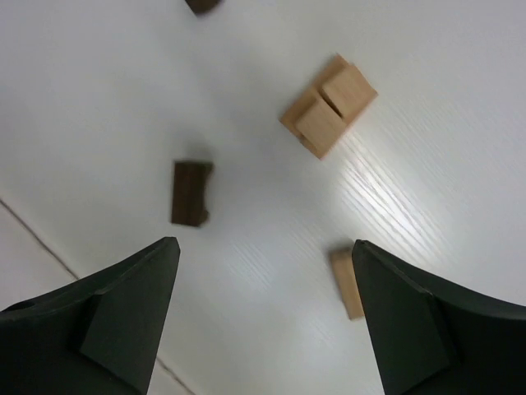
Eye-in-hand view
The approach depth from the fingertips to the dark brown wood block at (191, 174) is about 12.7 centimeters.
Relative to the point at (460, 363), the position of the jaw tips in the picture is higher.
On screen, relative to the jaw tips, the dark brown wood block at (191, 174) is higher.
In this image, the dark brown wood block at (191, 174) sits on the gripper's left.
